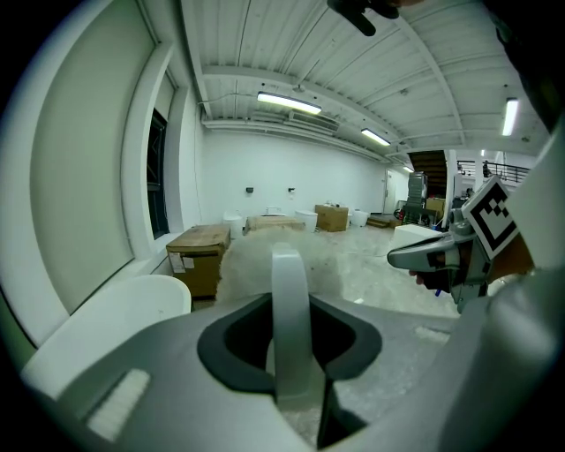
the depth at pixel <290, 207>? Answer: 3.3 m
What margin of depth does pixel <235, 182> have over pixel <224, 235>? Answer: 1.6 m
Pixel <276, 191> or pixel <195, 139>, which one's closer? Answer: Pixel <195, 139>
What is the Euclidean distance between pixel <195, 139> and pixel <267, 199>? Answer: 1.9 m
